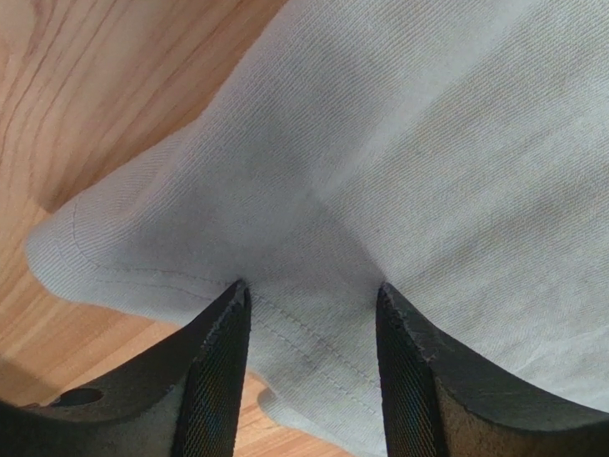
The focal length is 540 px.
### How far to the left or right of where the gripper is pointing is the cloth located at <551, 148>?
Right 5.3 centimeters

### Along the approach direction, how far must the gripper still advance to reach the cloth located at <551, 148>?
About 1.0 centimeters

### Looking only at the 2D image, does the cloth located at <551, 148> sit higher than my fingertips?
Yes

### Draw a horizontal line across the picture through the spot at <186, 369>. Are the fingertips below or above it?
Above

